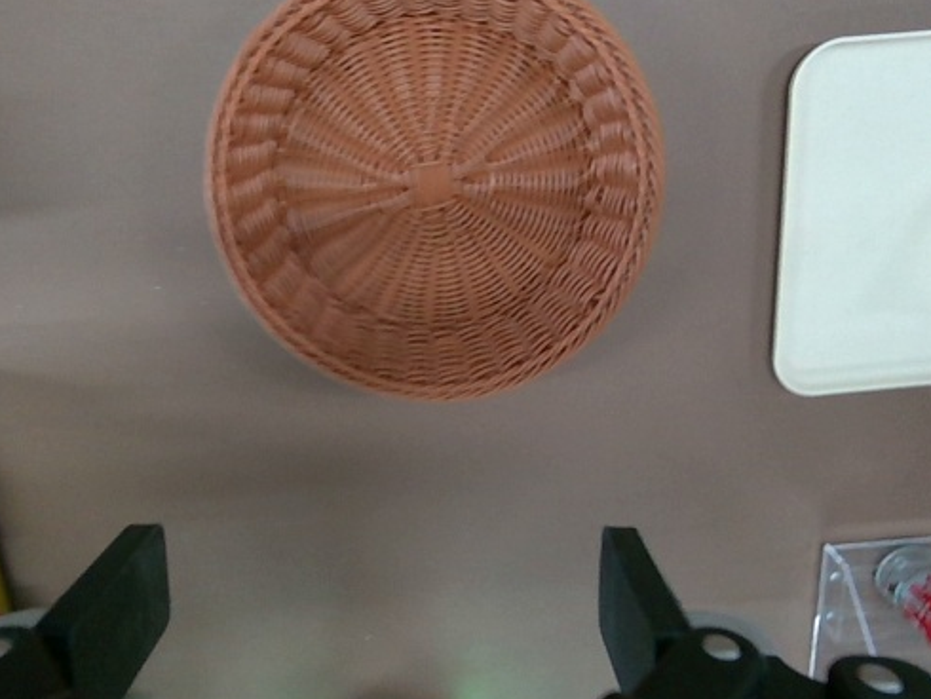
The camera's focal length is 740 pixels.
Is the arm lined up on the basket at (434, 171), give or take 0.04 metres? No.
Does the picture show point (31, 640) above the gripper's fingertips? No.
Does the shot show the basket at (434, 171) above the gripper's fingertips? Yes.
